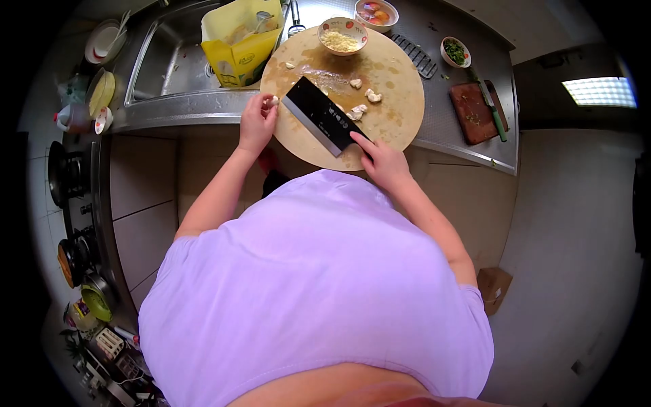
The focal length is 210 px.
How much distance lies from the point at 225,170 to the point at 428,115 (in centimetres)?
53.7

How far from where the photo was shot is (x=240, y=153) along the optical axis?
359 mm

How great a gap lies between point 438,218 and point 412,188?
0.08 m

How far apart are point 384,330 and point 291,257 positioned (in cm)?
10.7

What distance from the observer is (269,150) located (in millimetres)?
1226

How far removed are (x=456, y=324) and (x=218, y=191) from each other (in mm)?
395

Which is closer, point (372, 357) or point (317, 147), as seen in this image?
point (372, 357)

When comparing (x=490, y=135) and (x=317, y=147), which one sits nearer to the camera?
(x=317, y=147)

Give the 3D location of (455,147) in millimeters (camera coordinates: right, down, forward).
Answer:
(375, -171, 531)

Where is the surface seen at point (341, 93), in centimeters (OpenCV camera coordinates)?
(2.6, -25.5, 43.2)

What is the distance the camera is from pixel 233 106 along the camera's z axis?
472mm

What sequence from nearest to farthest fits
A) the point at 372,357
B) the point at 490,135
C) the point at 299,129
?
the point at 372,357, the point at 299,129, the point at 490,135

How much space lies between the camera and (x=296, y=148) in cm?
44.9

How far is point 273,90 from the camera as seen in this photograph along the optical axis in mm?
419

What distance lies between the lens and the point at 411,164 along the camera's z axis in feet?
4.16

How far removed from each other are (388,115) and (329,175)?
0.21 metres

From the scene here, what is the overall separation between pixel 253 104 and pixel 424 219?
39.4cm

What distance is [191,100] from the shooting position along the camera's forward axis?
45.4 cm

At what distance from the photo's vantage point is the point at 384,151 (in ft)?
1.26

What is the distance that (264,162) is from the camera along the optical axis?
117.5 cm

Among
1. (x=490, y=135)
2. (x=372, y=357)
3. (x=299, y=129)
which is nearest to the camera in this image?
(x=372, y=357)

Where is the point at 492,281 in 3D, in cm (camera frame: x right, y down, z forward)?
(153.4, 72.7, 143.5)
